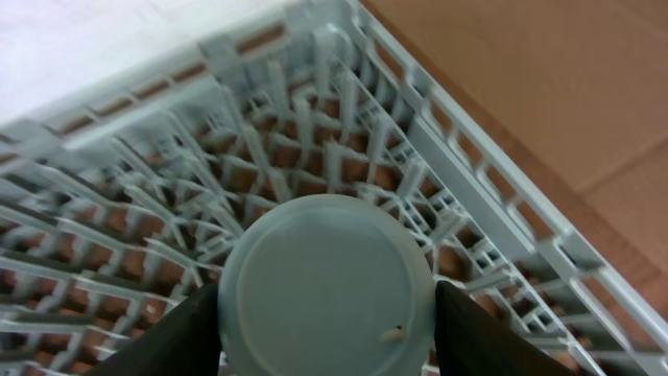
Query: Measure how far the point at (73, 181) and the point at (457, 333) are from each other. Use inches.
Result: I get 15.7 inches.
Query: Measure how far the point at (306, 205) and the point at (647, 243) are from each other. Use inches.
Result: I get 15.9 inches.
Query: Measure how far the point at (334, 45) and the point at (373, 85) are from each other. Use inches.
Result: I get 2.5 inches.
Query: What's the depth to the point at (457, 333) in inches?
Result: About 3.1 inches.
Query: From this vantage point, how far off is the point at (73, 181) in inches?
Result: About 13.5 inches from the camera.
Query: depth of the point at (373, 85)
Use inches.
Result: Roughly 15.6 inches.
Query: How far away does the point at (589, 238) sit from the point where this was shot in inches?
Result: Somewhere near 13.7 inches.
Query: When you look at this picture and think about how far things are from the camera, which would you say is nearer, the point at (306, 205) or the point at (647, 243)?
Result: The point at (306, 205), I think.
